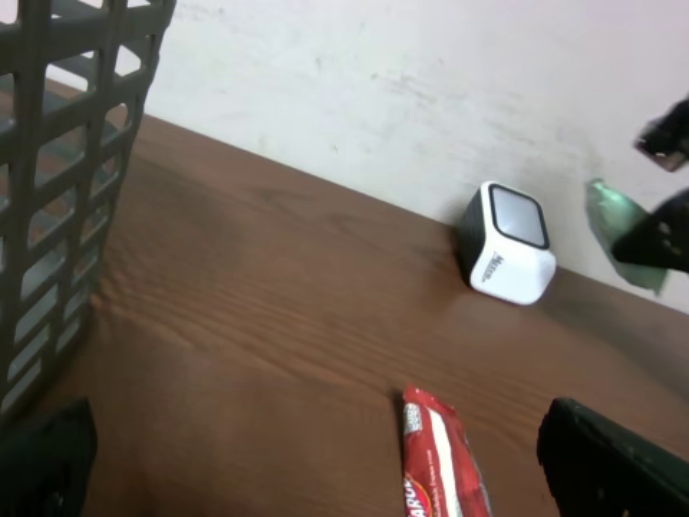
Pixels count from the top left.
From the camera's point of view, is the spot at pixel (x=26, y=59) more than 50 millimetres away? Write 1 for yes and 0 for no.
1

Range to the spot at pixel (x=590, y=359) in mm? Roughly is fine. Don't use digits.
four hundred ninety-four millimetres

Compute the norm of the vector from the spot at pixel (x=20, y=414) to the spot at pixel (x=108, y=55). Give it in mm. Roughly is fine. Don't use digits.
one hundred eighty-four millimetres

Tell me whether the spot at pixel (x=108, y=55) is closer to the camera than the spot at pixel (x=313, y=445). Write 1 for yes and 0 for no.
1

